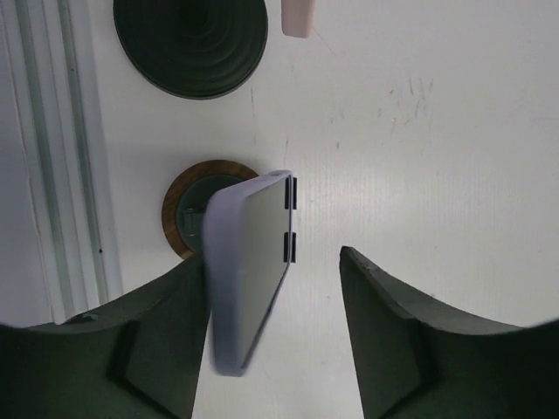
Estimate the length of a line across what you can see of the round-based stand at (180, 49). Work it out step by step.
Physical size ≈ 10.5 cm
Edges: (124, 49), (264, 49)
Size in the image = 264 - 124 = 140 px
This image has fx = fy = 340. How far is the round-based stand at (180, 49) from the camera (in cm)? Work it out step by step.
Depth = focal length × physical size / size in the image = 340 × 10.5 / 140 = 25.5 cm
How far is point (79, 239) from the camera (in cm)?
28.3
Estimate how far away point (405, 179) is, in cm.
32.0
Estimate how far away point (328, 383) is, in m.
0.337
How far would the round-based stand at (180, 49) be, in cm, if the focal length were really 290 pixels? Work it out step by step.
Depth = focal length × physical size / size in the image = 290 × 10.5 / 140 = 21.8 cm
